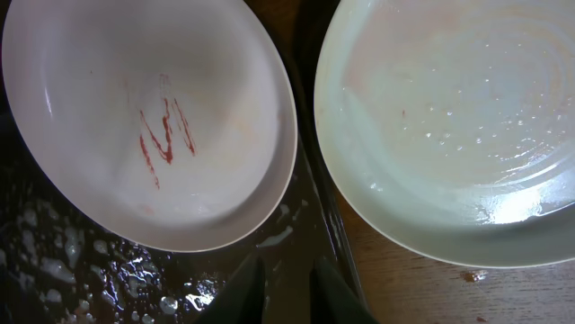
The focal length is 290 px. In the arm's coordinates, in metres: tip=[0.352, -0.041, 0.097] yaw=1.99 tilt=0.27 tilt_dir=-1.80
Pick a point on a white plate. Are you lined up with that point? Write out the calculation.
White plate: pixel (137, 75)
Where the gripper would land: (319, 174)
Error right in the picture ≈ -0.119 m
Error up in the picture ≈ 0.062 m
Picture right, in the arm's axes = (cos(yaw), sin(yaw)) = (cos(1.99), sin(1.99)) = (-0.407, 0.913)
Picture up, in the arm's axes = (-sin(yaw), cos(yaw)) = (-0.913, -0.407)
Move = error right × picture right + error up × picture up = -0.119 × (-0.407, 0.913) + 0.062 × (-0.913, -0.407) = (-0.008, -0.134) m
New position = tip + move = (0.352, -0.041) + (-0.008, -0.134) = (0.344, -0.175) m
Distance to move = √((-0.008)² + (-0.134)²) = 0.134 m
Lined up (within 0.02 m)? 0.134 ≥ 0.02, so no
